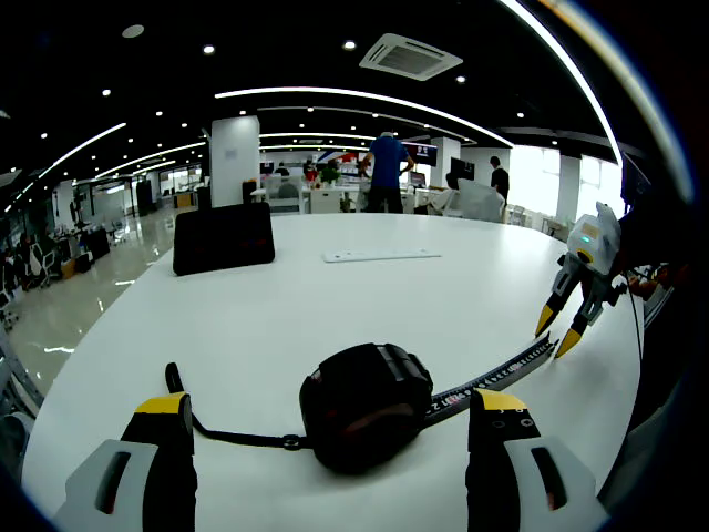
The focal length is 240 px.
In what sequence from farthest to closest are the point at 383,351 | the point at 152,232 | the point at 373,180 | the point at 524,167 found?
the point at 524,167, the point at 152,232, the point at 373,180, the point at 383,351

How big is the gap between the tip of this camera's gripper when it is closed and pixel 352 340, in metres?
0.15

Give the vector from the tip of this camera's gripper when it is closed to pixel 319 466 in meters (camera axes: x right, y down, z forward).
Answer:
(-0.019, 0.075, 0.018)

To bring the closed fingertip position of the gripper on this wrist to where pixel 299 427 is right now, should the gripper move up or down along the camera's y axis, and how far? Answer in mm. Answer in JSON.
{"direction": "down", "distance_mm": 59}

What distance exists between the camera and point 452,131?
15.155 ft

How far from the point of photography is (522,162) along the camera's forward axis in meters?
4.10

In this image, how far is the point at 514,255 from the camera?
24.35 inches

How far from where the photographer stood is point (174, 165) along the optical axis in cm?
447.2

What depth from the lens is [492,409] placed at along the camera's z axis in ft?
0.25

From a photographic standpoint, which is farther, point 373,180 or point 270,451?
point 373,180

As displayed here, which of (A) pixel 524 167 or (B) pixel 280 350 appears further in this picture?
(A) pixel 524 167

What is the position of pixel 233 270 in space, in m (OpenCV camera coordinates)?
(-0.217, -0.023, 0.438)

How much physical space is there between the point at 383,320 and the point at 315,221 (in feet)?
2.13

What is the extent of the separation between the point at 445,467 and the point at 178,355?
29.1 cm

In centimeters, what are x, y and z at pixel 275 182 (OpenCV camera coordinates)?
(-82.8, -125.8, 269.0)

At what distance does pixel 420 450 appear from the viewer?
0.468 ft

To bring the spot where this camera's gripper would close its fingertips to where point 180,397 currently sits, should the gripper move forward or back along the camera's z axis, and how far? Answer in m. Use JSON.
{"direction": "back", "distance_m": 0.044}

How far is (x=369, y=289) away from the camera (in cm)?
38.2

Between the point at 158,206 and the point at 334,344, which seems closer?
the point at 334,344

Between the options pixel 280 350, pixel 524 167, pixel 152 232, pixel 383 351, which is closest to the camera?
pixel 383 351

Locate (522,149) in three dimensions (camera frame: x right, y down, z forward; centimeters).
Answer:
(468.6, -345.4, 397.3)

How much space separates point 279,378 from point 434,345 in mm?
180

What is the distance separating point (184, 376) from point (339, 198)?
3.16 metres

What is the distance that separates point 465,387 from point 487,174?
7.21 metres

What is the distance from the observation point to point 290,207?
2.77 metres

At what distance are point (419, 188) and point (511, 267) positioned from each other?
347.1 cm

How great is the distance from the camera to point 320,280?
0.41 m
